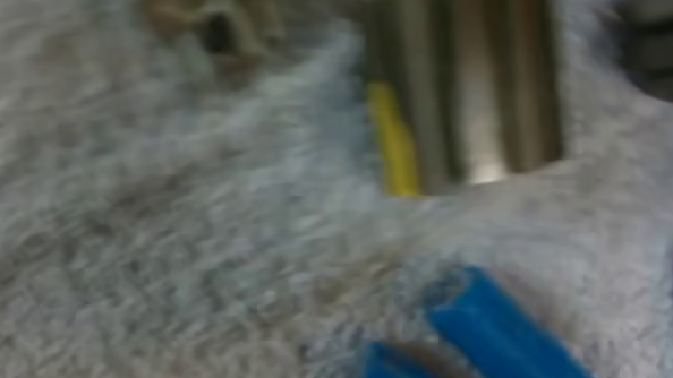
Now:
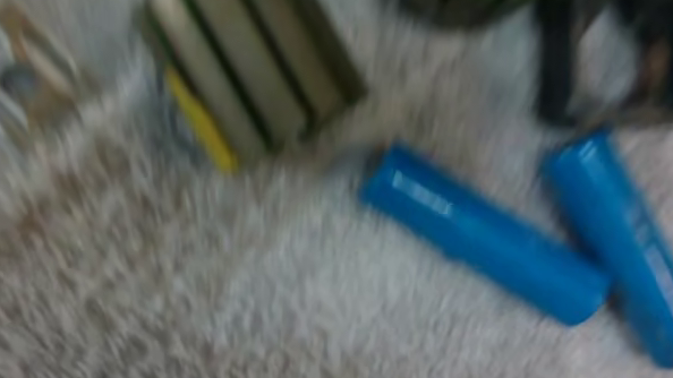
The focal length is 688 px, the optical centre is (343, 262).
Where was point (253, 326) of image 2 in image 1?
[356, 339]
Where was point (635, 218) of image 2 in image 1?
out of view
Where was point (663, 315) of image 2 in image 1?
out of view
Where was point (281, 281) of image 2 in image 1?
[396, 304]
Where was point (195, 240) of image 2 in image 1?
[326, 242]
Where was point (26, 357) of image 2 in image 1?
[134, 310]
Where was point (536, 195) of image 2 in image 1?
[672, 288]
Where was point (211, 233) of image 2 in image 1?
[343, 240]
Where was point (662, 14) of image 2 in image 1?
out of view
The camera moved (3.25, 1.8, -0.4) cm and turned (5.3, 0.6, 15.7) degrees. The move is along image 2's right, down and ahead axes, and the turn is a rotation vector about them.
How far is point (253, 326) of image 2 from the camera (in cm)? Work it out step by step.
Same point in image 1: (356, 339)
Lens distortion: small
With the camera's turn undone = (356, 339) rotated by (-5.3, -0.6, -15.7) degrees = (378, 398)
Shift in x = 378 - 253 = 125 px
Pixels from centre = 378 - 343 = 35 px
Depth = (focal length × move right - pixels from centre × move ahead) / shift = (688 × 3.25 - 35 × (-0.4)) / 125 = (2236 - (-14)) / 125 = 2250 / 125 = 18.0 cm
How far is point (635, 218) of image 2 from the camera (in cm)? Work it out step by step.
Same point in image 1: out of view, so can't triangulate
Depth by eye ≈ 17.0 cm
